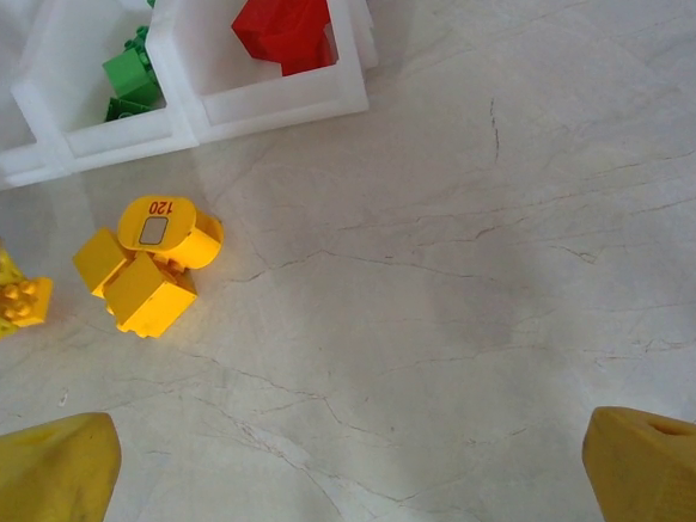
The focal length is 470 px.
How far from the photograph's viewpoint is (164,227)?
293mm

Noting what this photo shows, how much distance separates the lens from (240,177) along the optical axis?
32.8 cm

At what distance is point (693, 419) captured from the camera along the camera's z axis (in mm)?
194

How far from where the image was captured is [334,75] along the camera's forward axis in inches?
10.70

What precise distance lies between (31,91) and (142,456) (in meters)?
0.256

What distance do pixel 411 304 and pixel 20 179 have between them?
32.4 cm

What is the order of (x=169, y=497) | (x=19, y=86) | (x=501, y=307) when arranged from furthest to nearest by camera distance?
(x=19, y=86) > (x=169, y=497) > (x=501, y=307)

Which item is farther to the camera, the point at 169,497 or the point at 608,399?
the point at 169,497

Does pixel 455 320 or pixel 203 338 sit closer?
pixel 455 320

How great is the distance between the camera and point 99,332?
12.71 inches

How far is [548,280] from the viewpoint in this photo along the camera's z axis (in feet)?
0.767

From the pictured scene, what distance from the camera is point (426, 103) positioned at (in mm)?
297

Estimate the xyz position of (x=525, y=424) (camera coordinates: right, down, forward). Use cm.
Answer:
(8.1, 7.5, 21.4)

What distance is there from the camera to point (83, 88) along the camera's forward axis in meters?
0.351

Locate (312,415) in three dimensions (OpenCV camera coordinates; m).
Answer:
(-0.019, 0.082, 0.250)

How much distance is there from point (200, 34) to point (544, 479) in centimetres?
31.8

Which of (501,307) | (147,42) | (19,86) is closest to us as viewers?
(501,307)

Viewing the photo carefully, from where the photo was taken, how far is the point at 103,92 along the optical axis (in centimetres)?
37.0

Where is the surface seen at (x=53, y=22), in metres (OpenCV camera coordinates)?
(-0.217, -0.176, 0.339)

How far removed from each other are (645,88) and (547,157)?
62 millimetres

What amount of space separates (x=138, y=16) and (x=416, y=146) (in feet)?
0.982

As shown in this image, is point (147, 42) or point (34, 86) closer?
point (147, 42)

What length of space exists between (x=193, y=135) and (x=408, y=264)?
169mm
